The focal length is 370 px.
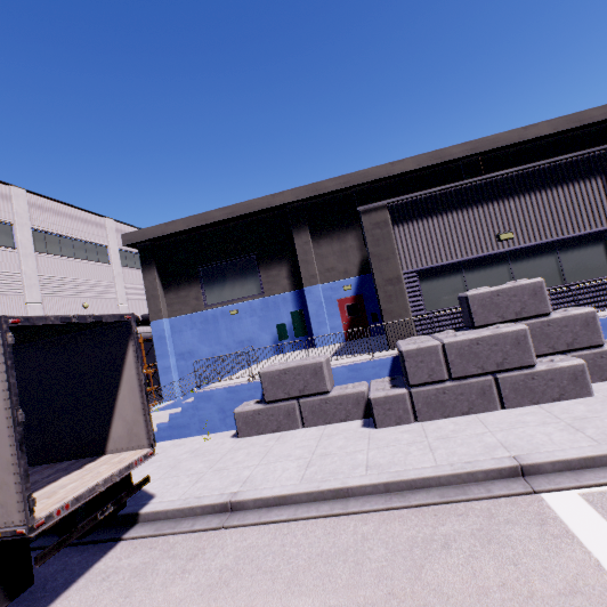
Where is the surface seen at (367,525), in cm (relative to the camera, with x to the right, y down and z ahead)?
(98, 333, 558)

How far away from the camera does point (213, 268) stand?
906 inches

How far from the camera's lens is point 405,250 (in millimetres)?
12544

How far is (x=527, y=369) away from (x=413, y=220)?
6.16m

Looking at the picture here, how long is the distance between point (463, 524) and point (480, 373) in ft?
13.9

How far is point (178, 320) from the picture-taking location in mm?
23306

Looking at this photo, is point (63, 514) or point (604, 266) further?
point (604, 266)

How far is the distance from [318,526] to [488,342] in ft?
18.3

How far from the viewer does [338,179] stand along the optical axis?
66.8ft

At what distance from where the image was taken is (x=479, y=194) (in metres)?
12.1

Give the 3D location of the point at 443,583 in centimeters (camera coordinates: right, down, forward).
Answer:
(157, 313, 415)

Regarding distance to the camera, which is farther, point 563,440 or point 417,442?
point 417,442

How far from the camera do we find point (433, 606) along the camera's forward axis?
3884 mm

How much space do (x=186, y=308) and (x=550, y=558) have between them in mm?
21732

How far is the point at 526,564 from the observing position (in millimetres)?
4155

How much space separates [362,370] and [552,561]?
7127 millimetres

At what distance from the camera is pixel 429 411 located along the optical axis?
8.79 metres

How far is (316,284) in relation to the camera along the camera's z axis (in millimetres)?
21055

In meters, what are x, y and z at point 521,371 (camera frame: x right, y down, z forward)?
(5.09, 1.57, 8.42)

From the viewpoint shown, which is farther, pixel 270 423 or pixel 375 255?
pixel 375 255

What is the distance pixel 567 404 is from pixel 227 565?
24.6 feet

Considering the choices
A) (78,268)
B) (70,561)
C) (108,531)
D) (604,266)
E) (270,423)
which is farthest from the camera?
(78,268)

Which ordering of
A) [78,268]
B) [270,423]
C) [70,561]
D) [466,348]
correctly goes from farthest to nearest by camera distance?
[78,268]
[270,423]
[466,348]
[70,561]
